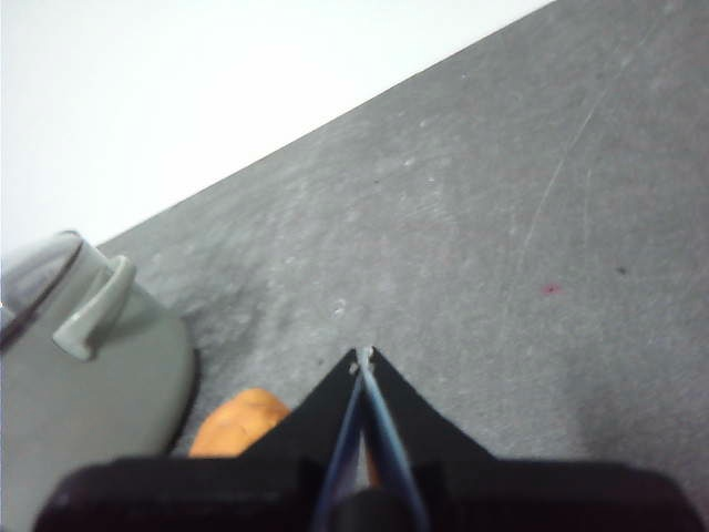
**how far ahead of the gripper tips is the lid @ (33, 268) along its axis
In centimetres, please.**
27.7 cm from the fingertips.

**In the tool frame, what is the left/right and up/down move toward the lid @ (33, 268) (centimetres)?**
Move 27.6 cm left and 8.3 cm down.

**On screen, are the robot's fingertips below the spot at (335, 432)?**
No.

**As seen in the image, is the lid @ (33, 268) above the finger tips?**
Yes.

